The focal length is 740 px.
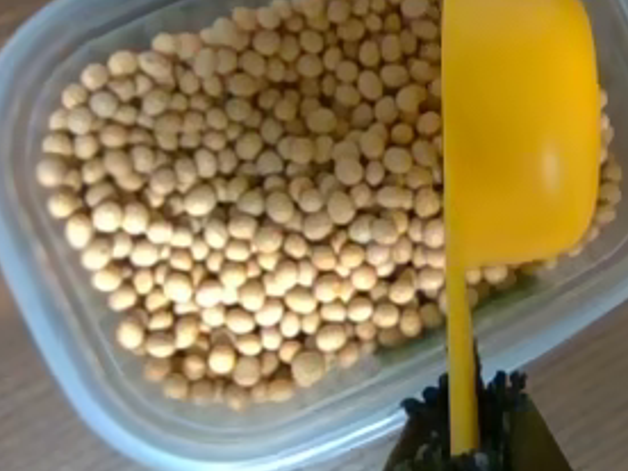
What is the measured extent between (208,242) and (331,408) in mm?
49

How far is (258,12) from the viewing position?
0.184 m

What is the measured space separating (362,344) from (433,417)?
0.322ft

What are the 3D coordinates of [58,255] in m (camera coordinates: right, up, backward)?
(-0.054, -0.004, -0.174)

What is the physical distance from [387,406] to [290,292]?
36 mm

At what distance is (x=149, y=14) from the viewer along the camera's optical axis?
17.3 centimetres

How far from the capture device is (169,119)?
18.2cm

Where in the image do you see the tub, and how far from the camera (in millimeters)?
(5, 158), 167 millimeters

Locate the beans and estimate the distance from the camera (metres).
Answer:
[255, 226], 0.183 metres

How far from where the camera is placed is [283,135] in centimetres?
19.0

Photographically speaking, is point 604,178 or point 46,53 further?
point 604,178

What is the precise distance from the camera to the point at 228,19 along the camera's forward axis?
7.20 inches

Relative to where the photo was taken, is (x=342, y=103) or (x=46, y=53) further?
(x=342, y=103)

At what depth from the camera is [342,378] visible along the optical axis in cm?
18.4

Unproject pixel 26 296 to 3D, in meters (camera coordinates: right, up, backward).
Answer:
(-0.058, -0.012, -0.166)

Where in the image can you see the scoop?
(517, 112)

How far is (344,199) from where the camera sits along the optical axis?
18.2 cm

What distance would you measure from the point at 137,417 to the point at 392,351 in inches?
2.34

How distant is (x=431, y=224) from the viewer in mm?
184
